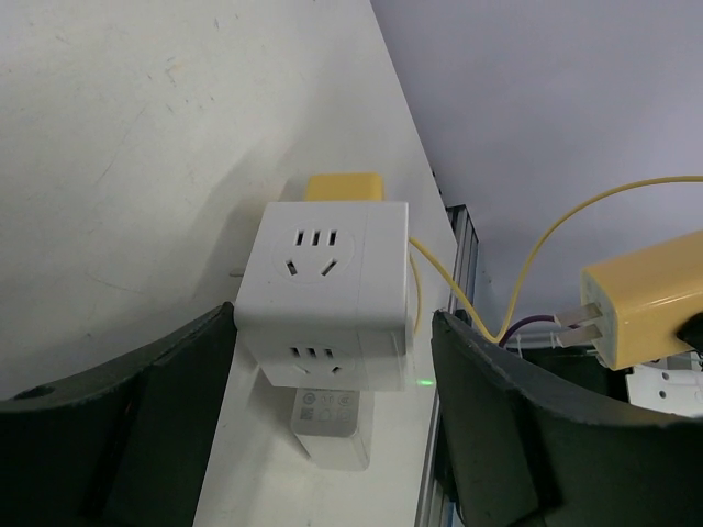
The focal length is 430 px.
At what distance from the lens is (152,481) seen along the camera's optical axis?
89mm

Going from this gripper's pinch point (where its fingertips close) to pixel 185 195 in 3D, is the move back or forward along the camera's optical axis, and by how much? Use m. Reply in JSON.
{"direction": "forward", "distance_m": 0.027}

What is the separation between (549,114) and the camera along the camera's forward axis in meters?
0.514

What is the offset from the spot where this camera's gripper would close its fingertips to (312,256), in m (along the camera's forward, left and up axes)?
(0.004, 0.007, 0.021)

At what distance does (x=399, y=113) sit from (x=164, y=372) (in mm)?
401

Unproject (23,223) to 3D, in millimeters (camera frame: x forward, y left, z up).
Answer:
(122, 94, 12)

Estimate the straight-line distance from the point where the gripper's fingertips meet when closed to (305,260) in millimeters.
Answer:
22

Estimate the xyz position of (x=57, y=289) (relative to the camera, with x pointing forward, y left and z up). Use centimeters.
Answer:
(12.8, 8.8, -0.7)

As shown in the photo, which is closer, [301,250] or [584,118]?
[301,250]

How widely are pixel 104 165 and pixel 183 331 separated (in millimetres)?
72

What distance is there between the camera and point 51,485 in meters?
0.061

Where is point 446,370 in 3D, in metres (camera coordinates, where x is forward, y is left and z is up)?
(0.126, -0.028, -0.031)

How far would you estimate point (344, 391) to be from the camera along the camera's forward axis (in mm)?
181

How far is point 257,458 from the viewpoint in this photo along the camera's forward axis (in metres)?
0.191

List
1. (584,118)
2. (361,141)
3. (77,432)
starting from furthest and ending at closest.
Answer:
(584,118)
(361,141)
(77,432)

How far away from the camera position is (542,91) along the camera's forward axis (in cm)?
49.9

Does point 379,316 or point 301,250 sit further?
point 301,250

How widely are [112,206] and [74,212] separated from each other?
14 mm

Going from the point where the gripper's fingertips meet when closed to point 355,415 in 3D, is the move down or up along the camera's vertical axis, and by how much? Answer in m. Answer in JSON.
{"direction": "down", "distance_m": 0.044}

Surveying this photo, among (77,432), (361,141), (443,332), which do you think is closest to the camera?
(77,432)

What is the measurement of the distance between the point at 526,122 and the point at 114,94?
0.496 meters

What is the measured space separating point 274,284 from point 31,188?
0.254ft

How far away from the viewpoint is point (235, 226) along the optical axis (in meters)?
0.200

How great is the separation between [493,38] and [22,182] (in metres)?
0.493

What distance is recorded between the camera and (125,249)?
0.490 ft

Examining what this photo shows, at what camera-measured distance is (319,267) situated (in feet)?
0.492
